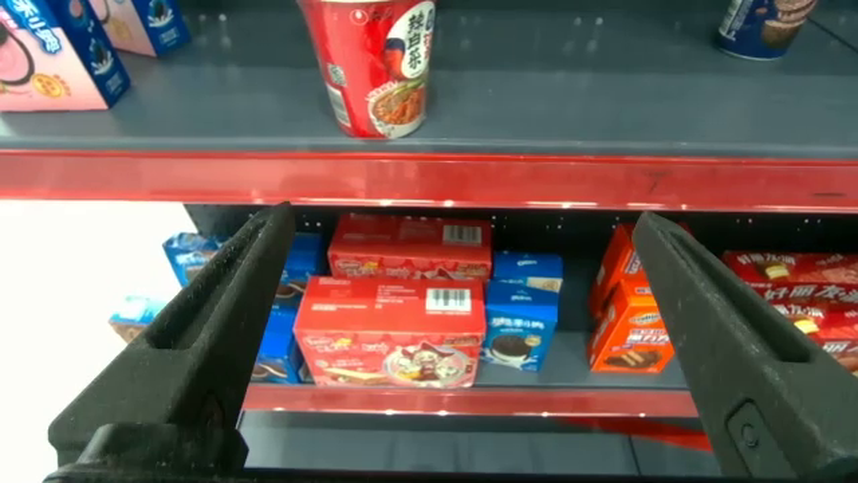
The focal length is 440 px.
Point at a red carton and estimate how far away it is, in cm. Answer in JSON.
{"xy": [389, 333], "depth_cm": 51.6}
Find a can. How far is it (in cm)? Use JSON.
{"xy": [758, 31], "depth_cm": 41.8}
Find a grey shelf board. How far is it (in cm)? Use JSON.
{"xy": [587, 75], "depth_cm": 40.6}
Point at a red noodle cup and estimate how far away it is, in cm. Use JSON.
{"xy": [370, 34], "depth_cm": 27.7}
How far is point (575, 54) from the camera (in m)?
0.44
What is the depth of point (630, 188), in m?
0.34
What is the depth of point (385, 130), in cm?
32.9
